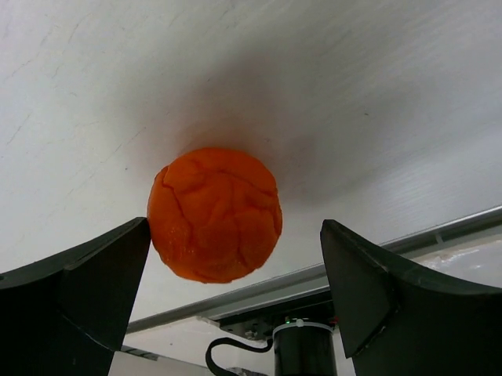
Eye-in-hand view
<question>Range to the round orange plastic ball (mm)? Digits only.</question>
<answer>132</answer>
<question>Not the length, the width: how wide is the round orange plastic ball (mm)? Digits only.</question>
<answer>64</answer>
